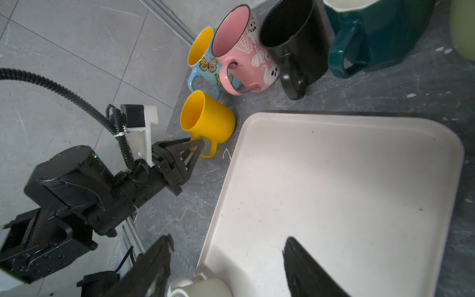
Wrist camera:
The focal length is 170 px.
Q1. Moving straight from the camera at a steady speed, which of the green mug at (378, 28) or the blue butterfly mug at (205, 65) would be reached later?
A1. the blue butterfly mug

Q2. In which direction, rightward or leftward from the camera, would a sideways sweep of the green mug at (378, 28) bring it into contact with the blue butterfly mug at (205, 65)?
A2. leftward

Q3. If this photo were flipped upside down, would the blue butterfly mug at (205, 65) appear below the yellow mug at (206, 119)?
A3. yes

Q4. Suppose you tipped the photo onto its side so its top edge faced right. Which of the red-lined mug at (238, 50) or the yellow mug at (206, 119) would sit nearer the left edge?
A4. the yellow mug

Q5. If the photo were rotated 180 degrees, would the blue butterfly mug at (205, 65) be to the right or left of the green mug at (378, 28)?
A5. right

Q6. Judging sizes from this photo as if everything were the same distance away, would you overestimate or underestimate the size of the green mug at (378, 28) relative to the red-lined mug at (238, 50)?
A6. overestimate

